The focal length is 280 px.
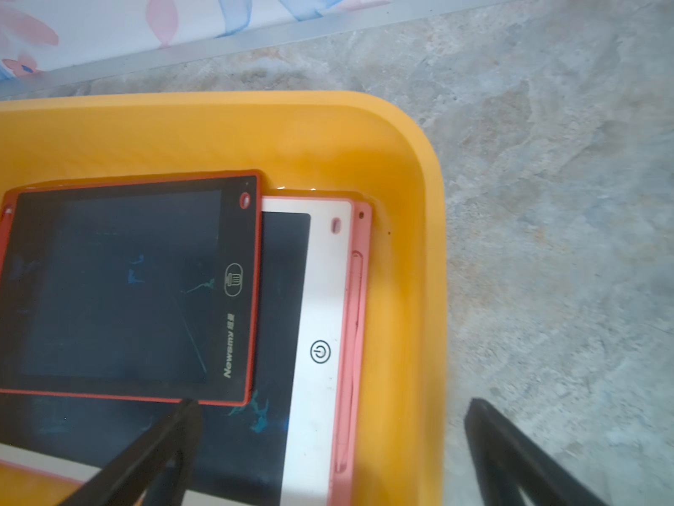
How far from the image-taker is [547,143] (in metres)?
0.18

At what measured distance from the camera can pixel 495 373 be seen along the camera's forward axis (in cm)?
16.1

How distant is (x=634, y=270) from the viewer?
0.524ft

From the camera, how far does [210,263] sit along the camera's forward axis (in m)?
0.19

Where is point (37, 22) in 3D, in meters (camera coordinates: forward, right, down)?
(0.235, -0.247, -0.178)

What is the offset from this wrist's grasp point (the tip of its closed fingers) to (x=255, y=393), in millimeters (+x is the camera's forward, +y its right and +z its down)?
(74, -50, 27)

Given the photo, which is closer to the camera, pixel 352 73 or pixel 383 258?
pixel 383 258

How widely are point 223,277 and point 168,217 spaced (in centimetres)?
5.9

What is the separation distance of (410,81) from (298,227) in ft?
0.42

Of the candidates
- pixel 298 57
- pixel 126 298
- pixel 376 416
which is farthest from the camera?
pixel 298 57

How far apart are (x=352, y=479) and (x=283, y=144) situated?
0.18m

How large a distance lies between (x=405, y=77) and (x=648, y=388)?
0.23 meters

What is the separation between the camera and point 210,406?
0.561 ft

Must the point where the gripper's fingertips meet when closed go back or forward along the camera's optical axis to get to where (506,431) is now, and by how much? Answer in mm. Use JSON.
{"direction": "back", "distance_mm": 19}

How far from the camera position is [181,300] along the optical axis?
0.19m

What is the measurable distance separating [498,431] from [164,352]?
0.19m

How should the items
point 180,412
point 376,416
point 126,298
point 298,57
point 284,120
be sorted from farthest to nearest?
1. point 298,57
2. point 126,298
3. point 376,416
4. point 284,120
5. point 180,412

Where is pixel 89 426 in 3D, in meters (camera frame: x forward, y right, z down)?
(0.181, -0.158, 0.103)

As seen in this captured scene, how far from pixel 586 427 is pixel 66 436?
0.31 m

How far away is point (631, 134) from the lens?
0.17m

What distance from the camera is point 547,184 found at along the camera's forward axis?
17.6cm

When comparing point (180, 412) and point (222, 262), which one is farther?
point (222, 262)

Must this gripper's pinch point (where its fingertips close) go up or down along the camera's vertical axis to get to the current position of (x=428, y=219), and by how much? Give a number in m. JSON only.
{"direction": "up", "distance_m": 0.064}

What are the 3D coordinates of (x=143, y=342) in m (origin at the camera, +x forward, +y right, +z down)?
(0.186, -0.126, 0.054)

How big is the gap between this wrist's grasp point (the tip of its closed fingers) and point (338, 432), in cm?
8.0

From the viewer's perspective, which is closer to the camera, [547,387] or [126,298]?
[547,387]

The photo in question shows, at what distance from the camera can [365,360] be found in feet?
0.57
